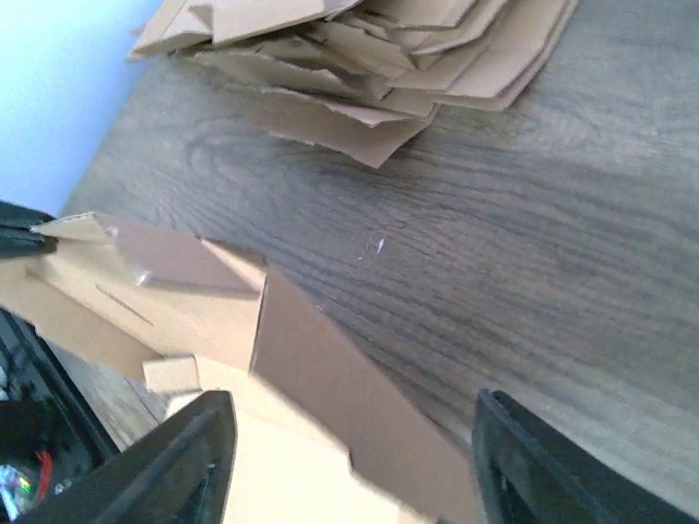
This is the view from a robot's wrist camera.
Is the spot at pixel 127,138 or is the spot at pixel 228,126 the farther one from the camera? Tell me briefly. The spot at pixel 127,138 is deeper.
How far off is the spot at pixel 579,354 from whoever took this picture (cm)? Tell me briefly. I'd say 22.3cm.
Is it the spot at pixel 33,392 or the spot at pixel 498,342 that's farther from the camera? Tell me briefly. The spot at pixel 33,392 is further away.
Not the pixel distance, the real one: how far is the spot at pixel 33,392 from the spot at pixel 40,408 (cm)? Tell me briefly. Roughly 4.8cm.
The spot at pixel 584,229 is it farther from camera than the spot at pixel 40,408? Nope
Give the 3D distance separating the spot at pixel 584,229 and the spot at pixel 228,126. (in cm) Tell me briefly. approx 36.1cm
